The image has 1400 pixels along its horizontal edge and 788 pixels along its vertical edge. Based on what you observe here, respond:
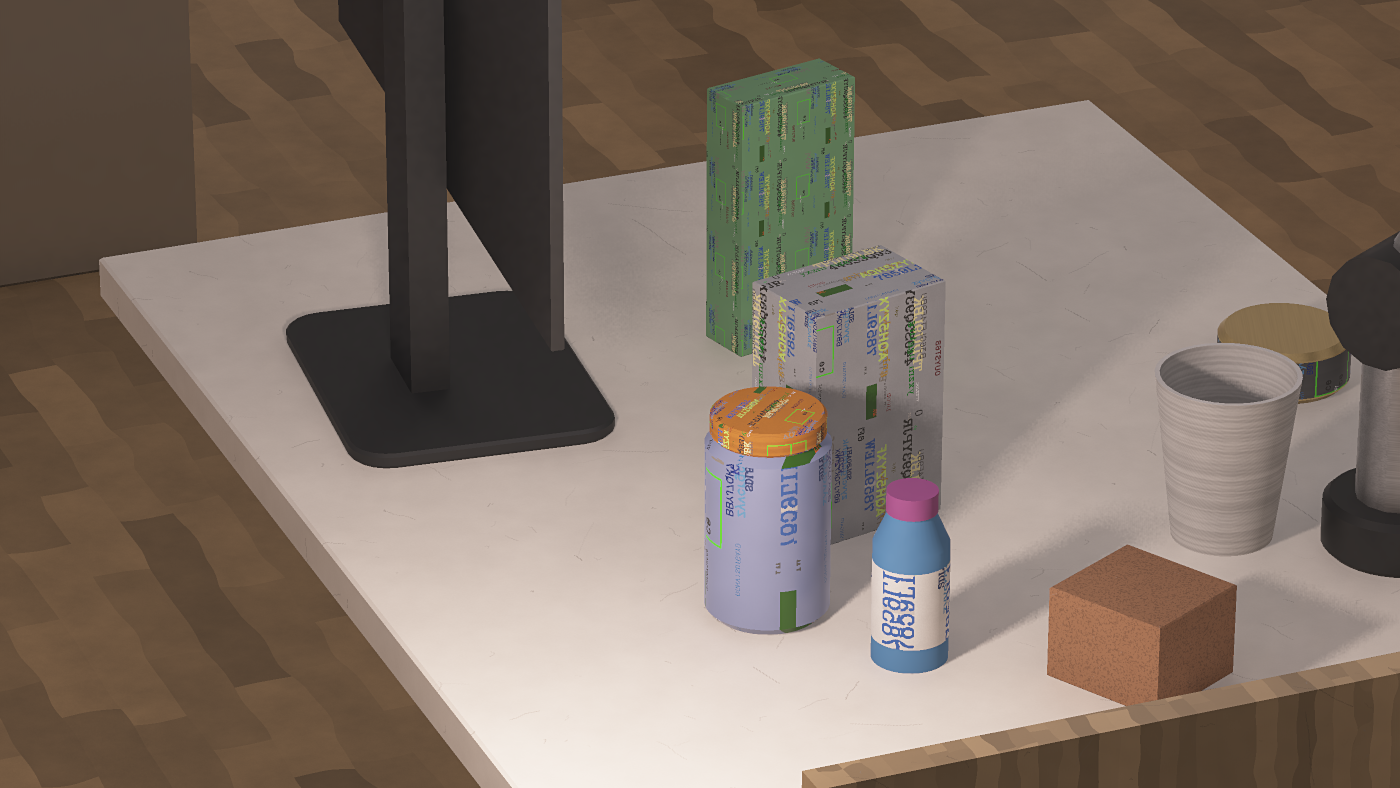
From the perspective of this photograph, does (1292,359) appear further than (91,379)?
No

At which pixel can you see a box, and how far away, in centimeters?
(860,370), 352.4 centimeters

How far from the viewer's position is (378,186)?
5.63m

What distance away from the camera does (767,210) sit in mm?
3769

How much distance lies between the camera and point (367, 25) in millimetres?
3848

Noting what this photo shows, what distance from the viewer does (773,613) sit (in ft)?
11.30

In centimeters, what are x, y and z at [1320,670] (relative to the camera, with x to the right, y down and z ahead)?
(30.6, 13.6, 293.2)

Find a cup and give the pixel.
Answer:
[1225, 443]

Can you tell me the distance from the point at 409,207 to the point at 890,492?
442 millimetres

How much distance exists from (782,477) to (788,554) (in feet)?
0.17

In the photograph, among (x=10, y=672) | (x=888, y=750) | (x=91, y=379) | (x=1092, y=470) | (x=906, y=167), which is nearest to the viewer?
(x=888, y=750)

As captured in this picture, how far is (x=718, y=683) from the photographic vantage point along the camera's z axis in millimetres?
3403

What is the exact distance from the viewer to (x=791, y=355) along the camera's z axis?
3.52 m

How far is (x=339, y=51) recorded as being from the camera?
5937mm

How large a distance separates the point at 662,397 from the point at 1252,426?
0.43 metres

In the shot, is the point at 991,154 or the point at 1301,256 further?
the point at 1301,256

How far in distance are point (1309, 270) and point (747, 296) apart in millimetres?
1758

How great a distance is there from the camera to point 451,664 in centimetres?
342.3

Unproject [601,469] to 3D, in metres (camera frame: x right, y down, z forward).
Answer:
(-0.061, 0.046, 3.653)
